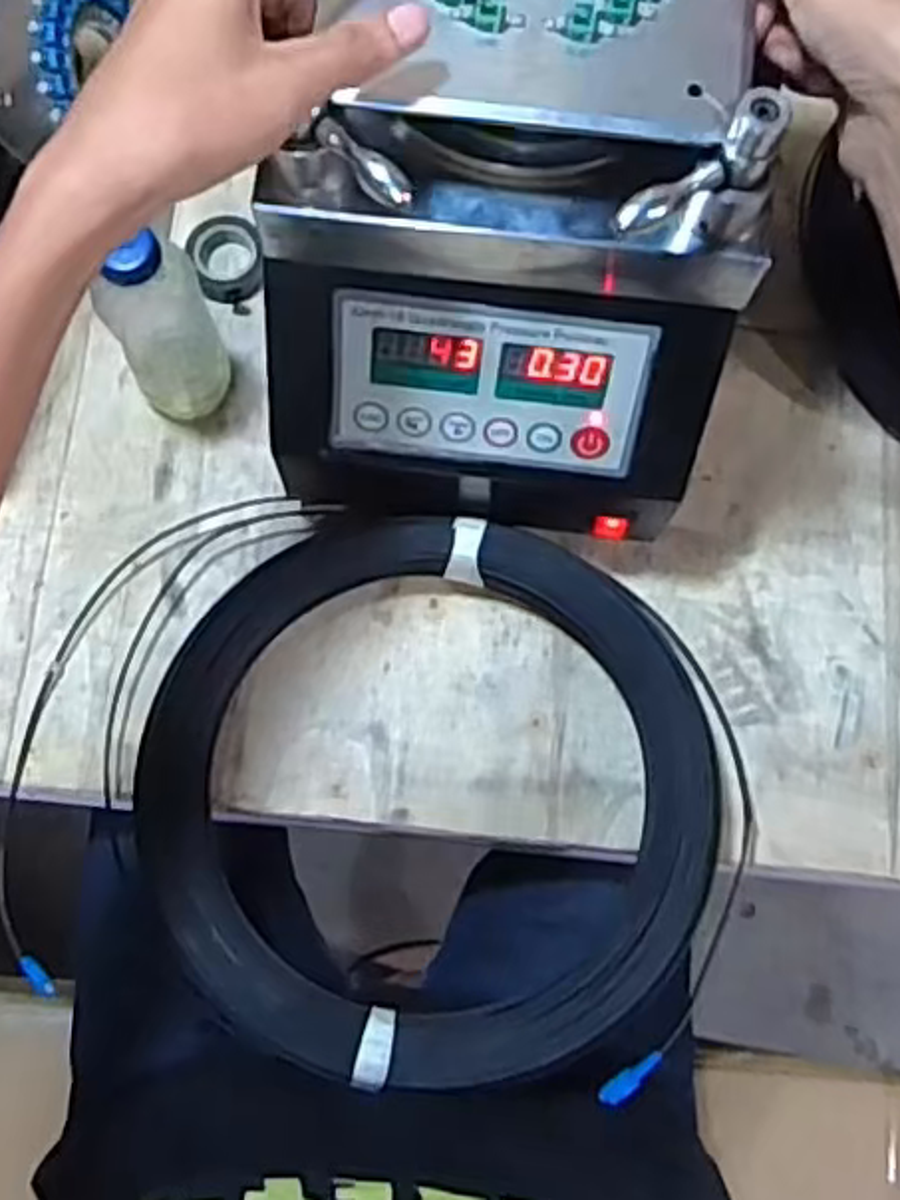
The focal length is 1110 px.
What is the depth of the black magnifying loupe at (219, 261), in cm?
70.8
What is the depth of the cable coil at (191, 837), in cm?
61.9
